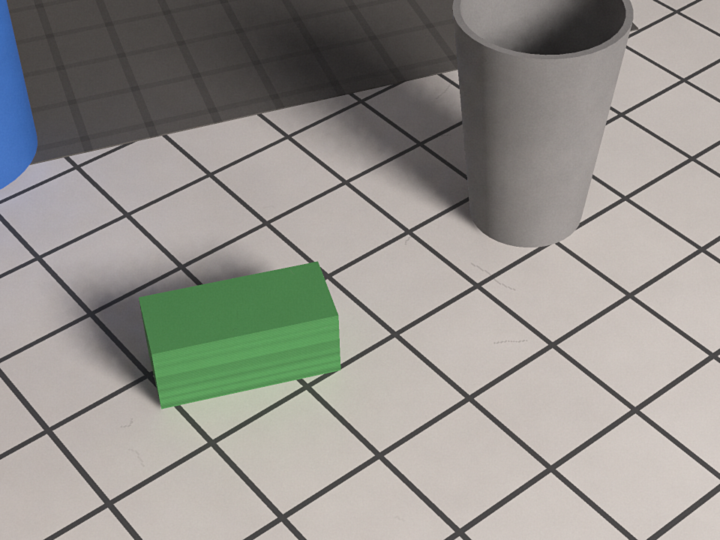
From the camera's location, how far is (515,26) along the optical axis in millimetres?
582

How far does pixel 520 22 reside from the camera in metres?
0.581

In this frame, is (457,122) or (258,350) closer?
(258,350)

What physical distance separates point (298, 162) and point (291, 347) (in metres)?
0.141

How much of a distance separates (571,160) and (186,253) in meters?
0.172

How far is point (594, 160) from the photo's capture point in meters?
0.576

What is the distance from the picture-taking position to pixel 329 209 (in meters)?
0.617

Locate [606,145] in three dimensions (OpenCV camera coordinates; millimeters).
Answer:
(117, -60, 648)

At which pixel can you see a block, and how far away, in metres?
(241, 334), 0.516 metres

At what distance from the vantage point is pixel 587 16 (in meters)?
0.569

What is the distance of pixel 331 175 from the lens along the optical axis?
24.99 inches

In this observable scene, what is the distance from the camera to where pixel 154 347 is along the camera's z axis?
512mm

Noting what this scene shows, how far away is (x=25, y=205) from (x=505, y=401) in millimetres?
243

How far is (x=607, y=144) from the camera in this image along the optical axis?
2.126 feet

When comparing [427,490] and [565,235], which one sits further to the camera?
[565,235]

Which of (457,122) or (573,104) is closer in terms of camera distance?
(573,104)

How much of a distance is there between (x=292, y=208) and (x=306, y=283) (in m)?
0.088

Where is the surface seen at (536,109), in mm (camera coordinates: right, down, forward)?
(69, -63, 535)
